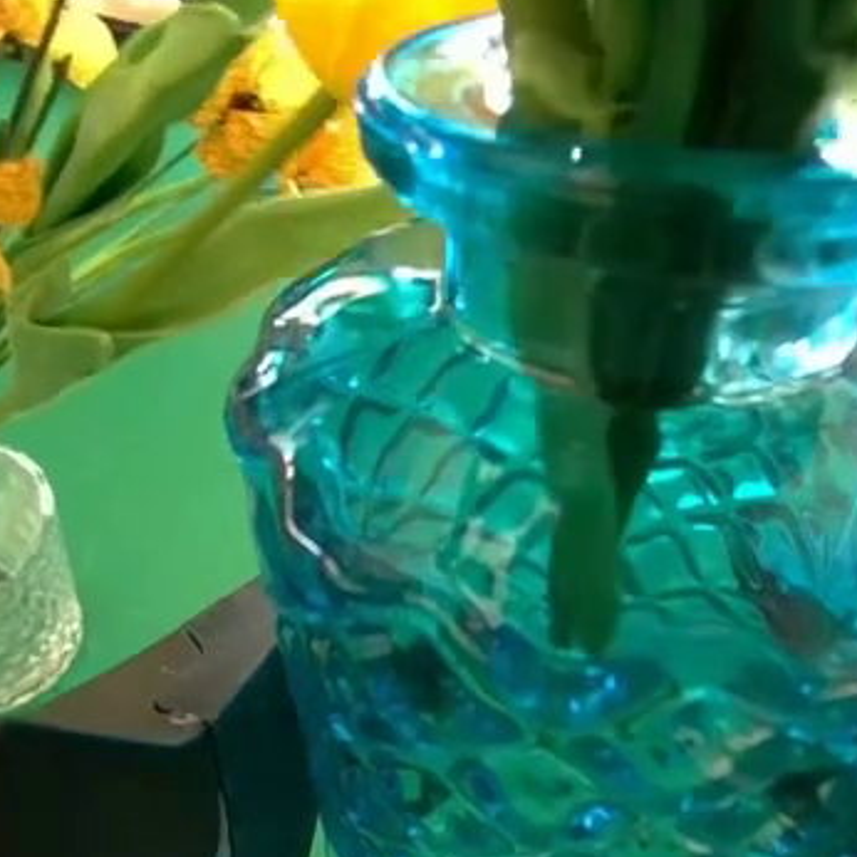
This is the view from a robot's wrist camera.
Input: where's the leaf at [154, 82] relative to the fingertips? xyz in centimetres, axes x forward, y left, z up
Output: (4.0, 6.8, 8.5)
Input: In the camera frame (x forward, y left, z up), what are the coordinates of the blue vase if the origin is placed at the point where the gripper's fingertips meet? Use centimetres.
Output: (-5.6, -0.2, 2.8)
